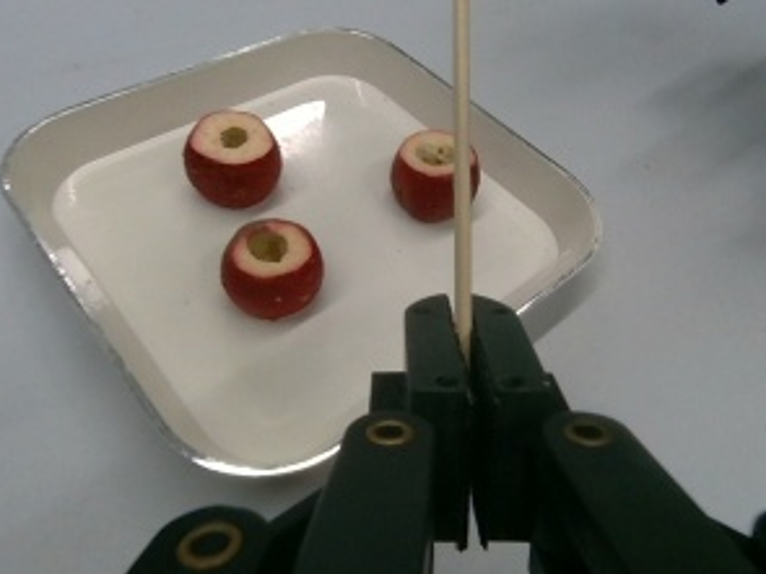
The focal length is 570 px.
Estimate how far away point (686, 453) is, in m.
0.16
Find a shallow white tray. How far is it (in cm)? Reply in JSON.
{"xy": [253, 385], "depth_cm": 15.5}
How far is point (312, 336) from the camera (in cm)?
16.6
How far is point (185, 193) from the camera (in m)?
0.19
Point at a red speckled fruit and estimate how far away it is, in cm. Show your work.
Position in the image: (229, 149)
Edges: (191, 138), (277, 181)
Size in the image = sqrt((277 - 191)**2 + (181 - 138)**2) = 96 px
Actual size ~ 2.9 cm
Depth = focal length * actual size / size in the image = 570 * 2.9 / 96 = 17.2 cm
